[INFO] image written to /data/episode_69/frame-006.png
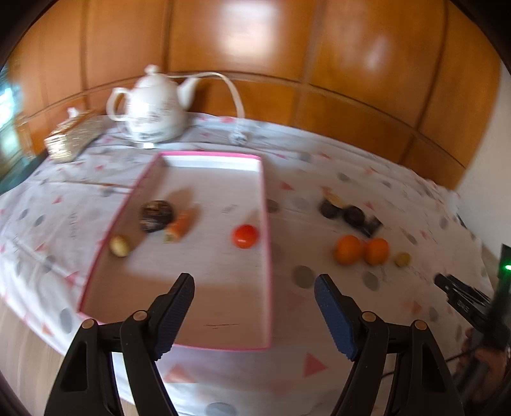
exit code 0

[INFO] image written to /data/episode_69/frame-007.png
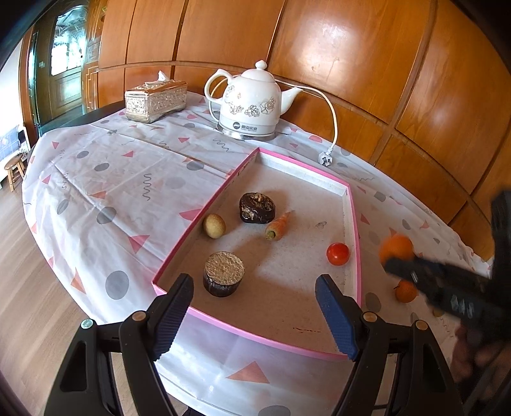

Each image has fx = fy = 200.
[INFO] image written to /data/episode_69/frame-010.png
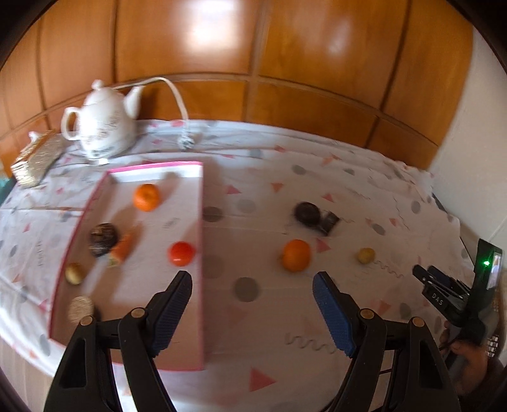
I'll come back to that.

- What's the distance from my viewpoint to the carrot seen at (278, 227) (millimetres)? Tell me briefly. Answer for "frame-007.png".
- That's 224 millimetres.
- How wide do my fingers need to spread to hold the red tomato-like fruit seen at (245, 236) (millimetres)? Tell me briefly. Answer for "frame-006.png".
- Looks like 30 millimetres.
